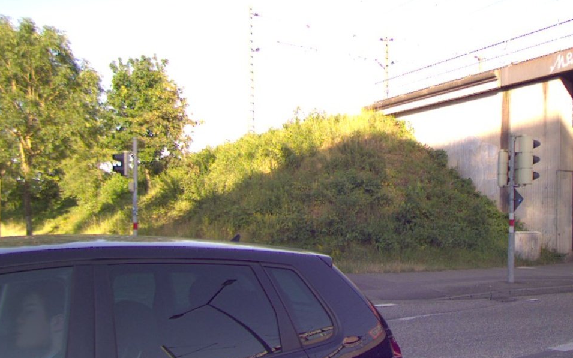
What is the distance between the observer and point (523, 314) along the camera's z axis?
378 inches

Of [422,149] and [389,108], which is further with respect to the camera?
[389,108]

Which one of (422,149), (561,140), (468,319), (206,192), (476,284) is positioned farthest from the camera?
(206,192)

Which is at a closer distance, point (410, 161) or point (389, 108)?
point (410, 161)

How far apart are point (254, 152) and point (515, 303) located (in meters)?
19.7

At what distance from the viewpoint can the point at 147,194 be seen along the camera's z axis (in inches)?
1537

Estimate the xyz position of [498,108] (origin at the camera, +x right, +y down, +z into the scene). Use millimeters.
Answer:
(8064, -2571, 22055)

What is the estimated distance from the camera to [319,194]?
2099cm

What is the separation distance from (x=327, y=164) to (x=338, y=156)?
706mm

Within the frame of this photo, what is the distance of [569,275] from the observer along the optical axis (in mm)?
14695

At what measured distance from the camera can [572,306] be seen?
1039 cm

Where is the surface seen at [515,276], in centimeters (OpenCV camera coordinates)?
(552, 223, 1374)

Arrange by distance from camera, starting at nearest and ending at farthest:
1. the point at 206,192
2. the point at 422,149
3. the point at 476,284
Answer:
the point at 476,284 < the point at 422,149 < the point at 206,192

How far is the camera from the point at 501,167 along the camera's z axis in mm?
14152

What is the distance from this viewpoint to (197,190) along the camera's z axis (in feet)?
95.8

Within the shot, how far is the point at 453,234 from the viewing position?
18.8 metres

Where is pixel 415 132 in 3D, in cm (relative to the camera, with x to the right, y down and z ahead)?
(578, -199, 2629)

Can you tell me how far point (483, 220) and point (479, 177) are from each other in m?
2.93

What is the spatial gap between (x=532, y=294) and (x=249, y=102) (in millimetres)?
30073

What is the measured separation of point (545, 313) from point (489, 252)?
28.0 ft

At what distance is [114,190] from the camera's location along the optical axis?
49.1 metres

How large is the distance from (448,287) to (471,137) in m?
11.7

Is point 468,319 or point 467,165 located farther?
point 467,165
